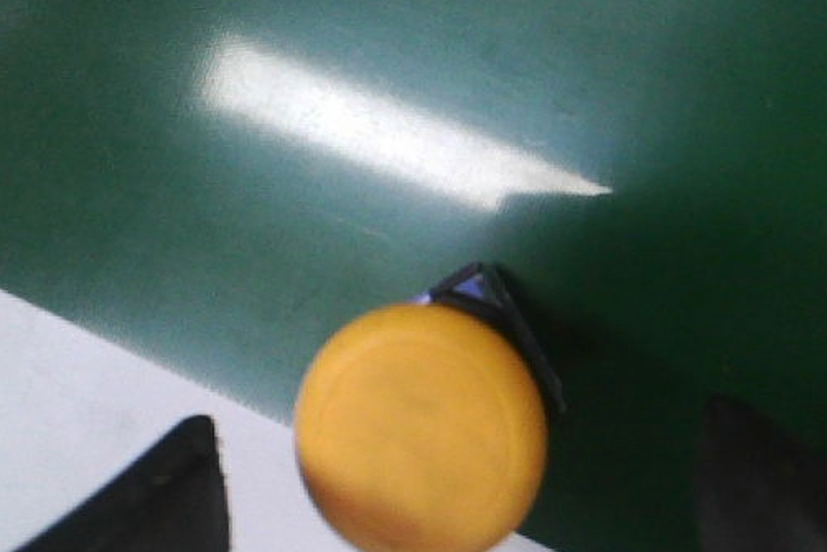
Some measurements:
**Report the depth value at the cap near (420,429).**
10.7 centimeters.

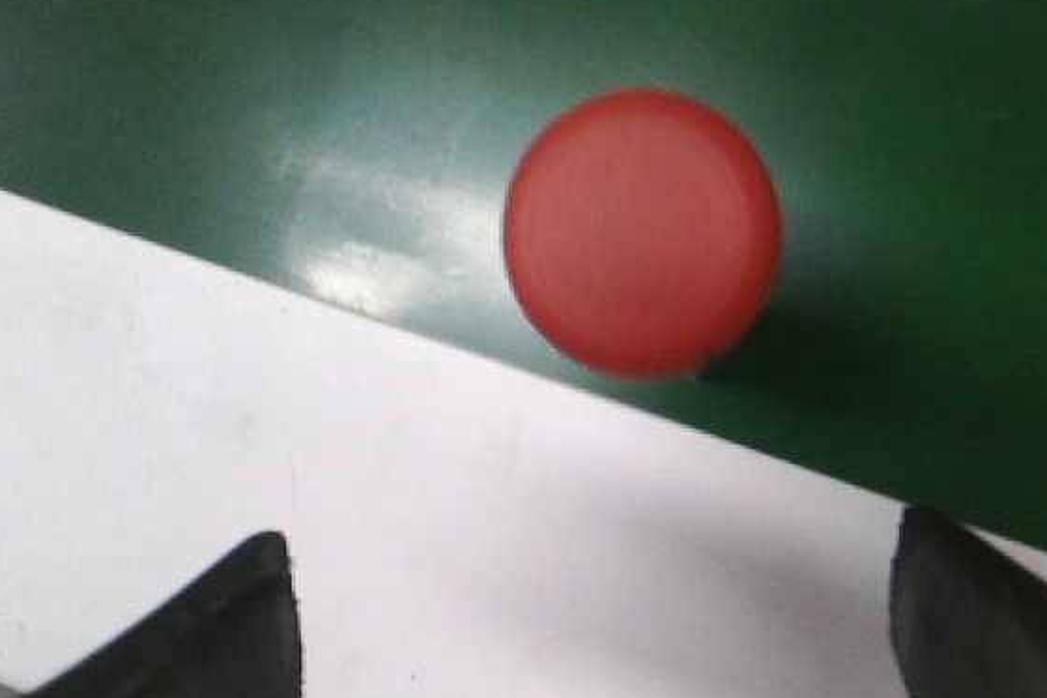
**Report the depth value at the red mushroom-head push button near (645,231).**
8.7 centimeters.

